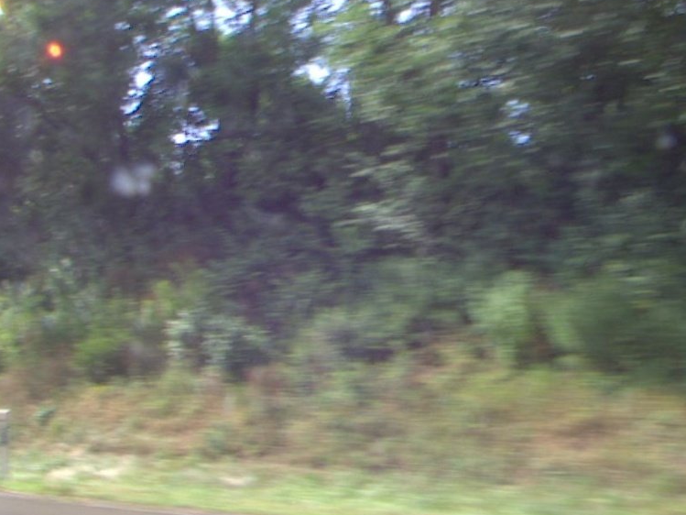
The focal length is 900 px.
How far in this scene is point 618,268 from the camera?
1307 centimetres

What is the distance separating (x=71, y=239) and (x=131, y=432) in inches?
357

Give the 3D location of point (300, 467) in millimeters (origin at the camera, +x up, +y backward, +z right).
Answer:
(-2862, -12499, -595)

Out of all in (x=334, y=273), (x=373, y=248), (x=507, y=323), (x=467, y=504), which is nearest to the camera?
(x=467, y=504)

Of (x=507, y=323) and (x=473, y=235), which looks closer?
(x=507, y=323)

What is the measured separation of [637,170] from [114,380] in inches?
387

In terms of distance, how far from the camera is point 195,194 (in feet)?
66.2

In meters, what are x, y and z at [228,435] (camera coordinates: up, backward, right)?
(-2.62, -13.60, -1.76)

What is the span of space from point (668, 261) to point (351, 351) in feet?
16.4

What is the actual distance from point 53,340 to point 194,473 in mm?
7408

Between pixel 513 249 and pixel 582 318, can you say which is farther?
pixel 513 249

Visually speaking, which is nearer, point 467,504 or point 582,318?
point 467,504

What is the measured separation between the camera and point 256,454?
13150 millimetres

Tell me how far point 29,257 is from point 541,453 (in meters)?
17.1

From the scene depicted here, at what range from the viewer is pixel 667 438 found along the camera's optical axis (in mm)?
10533

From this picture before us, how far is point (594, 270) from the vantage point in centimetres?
1460

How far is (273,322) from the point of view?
17117mm

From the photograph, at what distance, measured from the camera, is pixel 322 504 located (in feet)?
32.3

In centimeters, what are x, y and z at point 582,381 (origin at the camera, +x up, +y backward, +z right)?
(-158, -1183, 319)

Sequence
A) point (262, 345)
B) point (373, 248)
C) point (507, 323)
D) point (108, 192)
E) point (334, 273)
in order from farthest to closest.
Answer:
point (108, 192) > point (334, 273) > point (373, 248) > point (262, 345) > point (507, 323)

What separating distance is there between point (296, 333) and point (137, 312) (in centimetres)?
382

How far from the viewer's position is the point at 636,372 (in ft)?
38.8

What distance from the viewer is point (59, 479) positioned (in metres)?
12.0
